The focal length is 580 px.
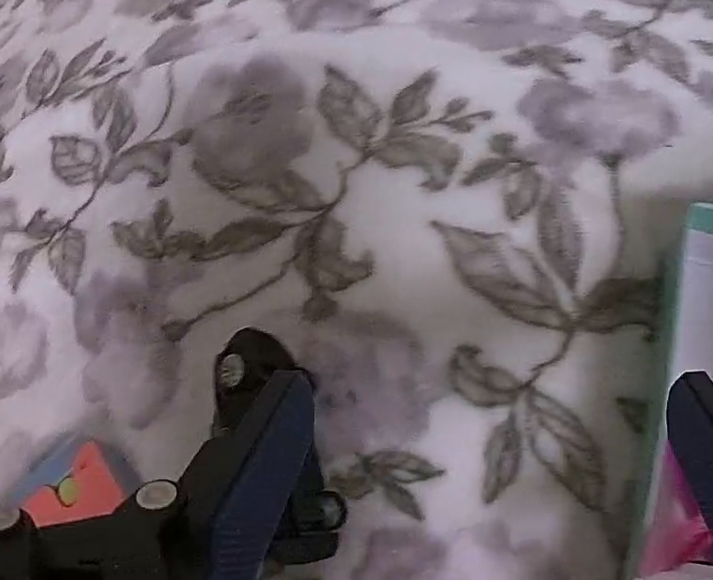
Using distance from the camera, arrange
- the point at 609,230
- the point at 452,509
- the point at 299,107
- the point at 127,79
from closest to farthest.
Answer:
the point at 452,509, the point at 609,230, the point at 299,107, the point at 127,79

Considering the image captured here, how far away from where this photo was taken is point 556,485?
0.17 m

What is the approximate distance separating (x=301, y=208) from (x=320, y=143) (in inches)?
1.25

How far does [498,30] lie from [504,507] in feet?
0.69

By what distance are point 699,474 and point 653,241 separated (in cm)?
13.1

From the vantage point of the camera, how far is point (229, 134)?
24.3cm

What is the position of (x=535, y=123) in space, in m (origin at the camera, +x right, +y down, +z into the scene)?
(0.073, -0.069, 0.223)

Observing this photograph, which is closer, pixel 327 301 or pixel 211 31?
pixel 327 301

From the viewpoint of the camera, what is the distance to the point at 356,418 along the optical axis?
0.617 ft

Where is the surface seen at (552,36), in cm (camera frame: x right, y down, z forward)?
(9.1, -12.1, 24.5)

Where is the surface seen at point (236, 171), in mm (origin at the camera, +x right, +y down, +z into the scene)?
(-52, -48, 238)

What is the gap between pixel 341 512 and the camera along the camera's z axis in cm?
17.2

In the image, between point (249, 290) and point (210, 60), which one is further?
point (210, 60)

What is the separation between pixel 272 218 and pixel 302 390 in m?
0.13

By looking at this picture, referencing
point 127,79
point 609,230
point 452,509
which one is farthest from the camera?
point 127,79

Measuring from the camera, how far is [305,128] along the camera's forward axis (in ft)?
0.79

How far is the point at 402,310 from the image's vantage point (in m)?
0.20

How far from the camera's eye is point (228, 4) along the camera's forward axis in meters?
0.29

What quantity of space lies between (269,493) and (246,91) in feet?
0.67

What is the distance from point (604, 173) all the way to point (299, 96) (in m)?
0.14

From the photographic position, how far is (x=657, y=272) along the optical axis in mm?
189

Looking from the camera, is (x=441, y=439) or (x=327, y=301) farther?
(x=327, y=301)

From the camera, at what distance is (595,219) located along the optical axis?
0.662 feet
